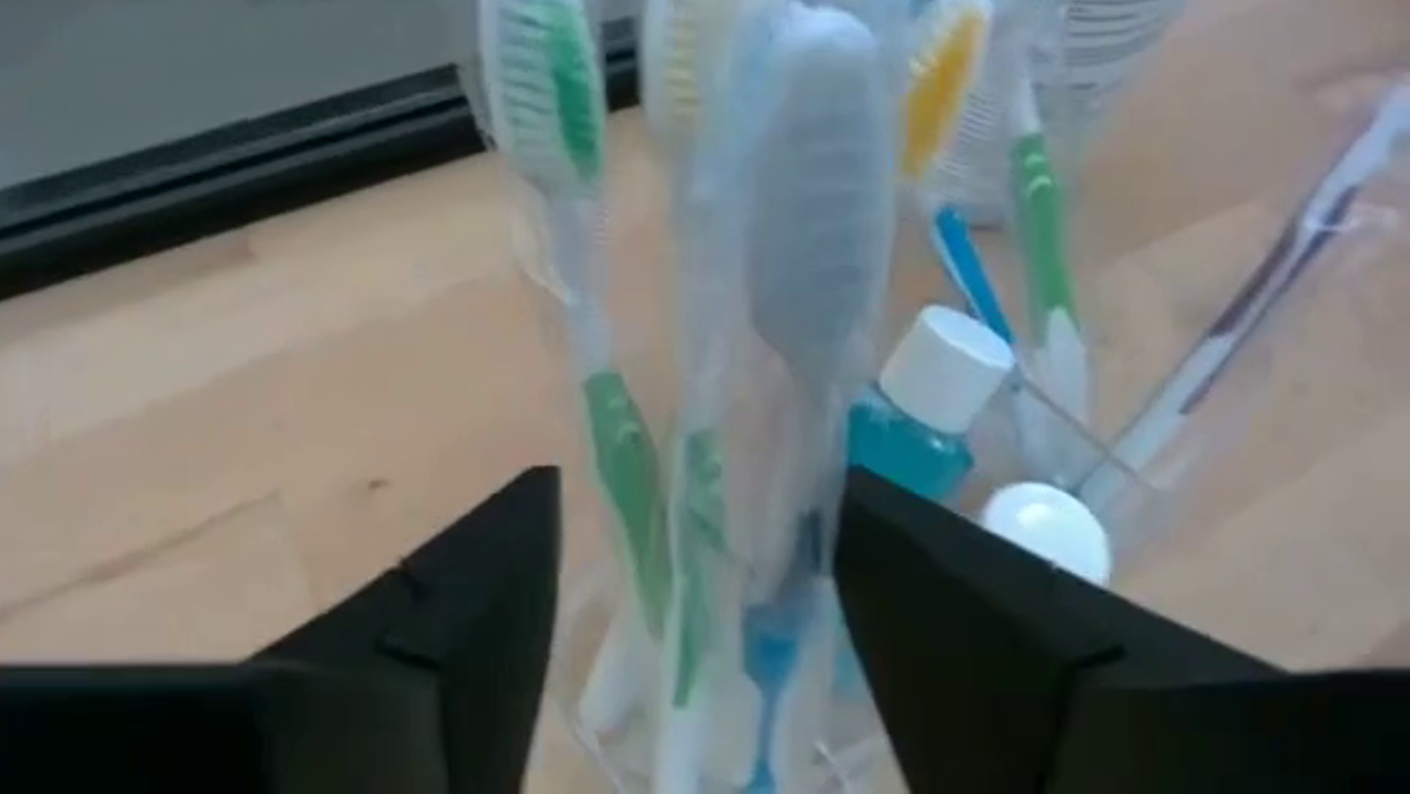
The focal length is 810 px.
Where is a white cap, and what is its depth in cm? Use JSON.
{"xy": [950, 359], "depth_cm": 17.4}
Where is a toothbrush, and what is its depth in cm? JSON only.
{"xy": [544, 58], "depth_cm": 10.5}
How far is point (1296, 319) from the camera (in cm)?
30.1
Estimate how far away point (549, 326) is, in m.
0.28
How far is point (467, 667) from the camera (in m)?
0.06
